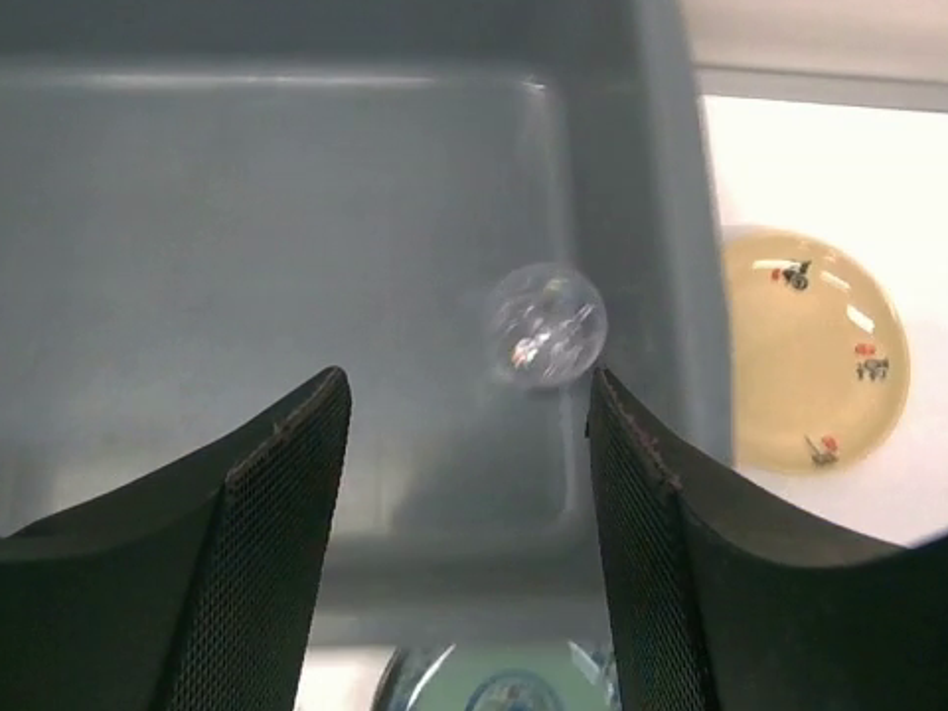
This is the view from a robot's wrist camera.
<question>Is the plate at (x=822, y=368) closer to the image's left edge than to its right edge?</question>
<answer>no</answer>
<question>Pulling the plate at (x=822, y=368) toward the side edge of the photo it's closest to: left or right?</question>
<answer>right</answer>
